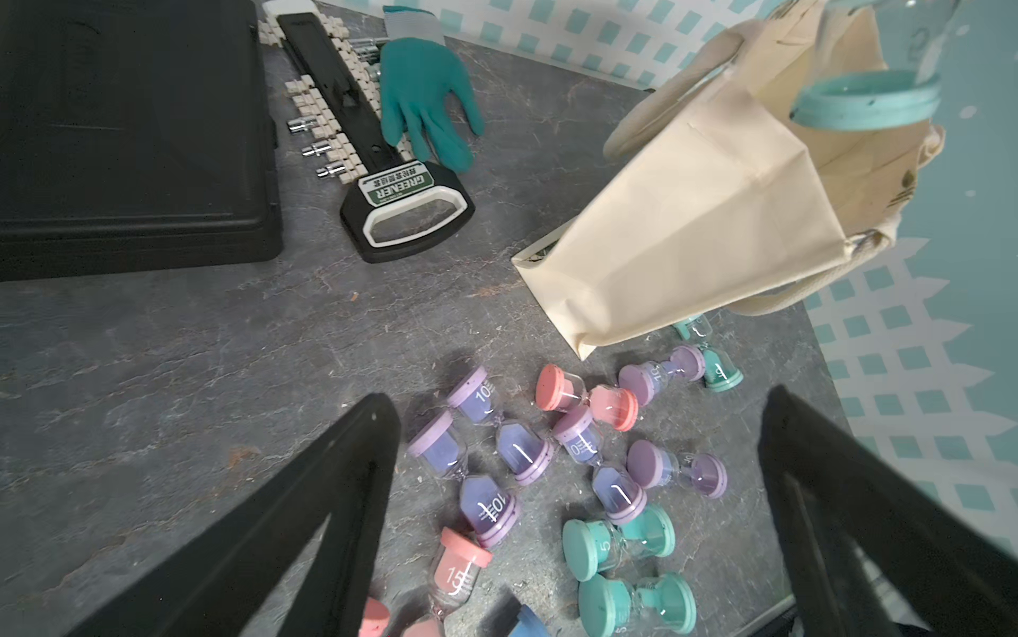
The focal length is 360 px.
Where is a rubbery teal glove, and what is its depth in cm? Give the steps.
Position in the image: (424, 93)
Endpoints: (380, 86), (472, 86)
Size in pixels = 472 - 380 = 92 px
Physical size ≈ 10.0 cm
Depth = focal length × physical size / size in pixels = 360 × 10.0 / 92 = 39.1 cm
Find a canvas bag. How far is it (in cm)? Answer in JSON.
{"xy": [700, 221], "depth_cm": 23.7}
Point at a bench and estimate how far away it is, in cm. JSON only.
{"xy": [165, 359], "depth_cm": 26.0}
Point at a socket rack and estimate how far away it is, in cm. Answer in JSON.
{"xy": [338, 88], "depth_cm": 34.6}
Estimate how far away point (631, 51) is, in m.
0.530
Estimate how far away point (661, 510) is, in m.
0.343
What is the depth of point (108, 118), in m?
0.238
